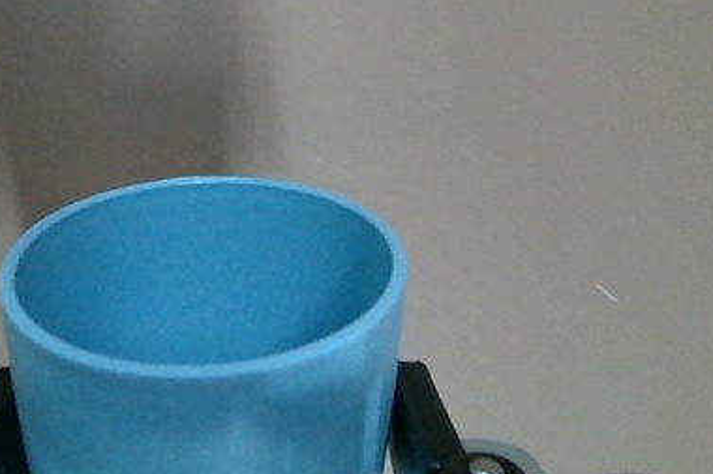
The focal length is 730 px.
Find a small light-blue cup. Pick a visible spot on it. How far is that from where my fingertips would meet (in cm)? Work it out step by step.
Where the fingertips would meet: pixel (213, 398), depth ≈ 16.4 cm
Small light-blue cup: pixel (205, 323), depth ≈ 17.8 cm
Forward = object depth − fingertip depth = 17.8 − 16.4 = 1.4 cm
Right of the fingertips ≈ -0.3 cm
Down from the fingertips ≈ -1.3 cm
Distance = √(forward² + right² + down²) = √(1.4² + (-0.3)² + (-1.3)²) = 1.9 cm
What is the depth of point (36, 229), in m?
0.153
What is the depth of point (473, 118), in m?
0.256
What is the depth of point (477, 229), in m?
0.259
